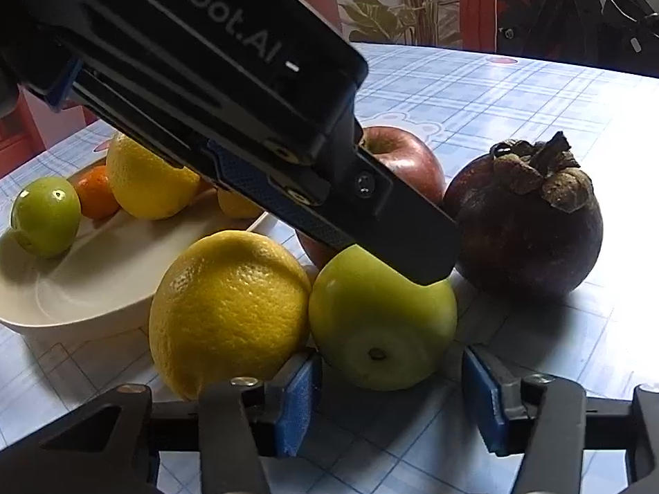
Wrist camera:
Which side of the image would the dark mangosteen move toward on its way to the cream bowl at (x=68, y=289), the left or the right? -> Left
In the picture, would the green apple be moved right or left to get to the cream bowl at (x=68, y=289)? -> Left
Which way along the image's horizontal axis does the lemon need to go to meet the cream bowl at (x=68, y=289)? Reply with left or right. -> Left
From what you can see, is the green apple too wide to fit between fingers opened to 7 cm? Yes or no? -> No
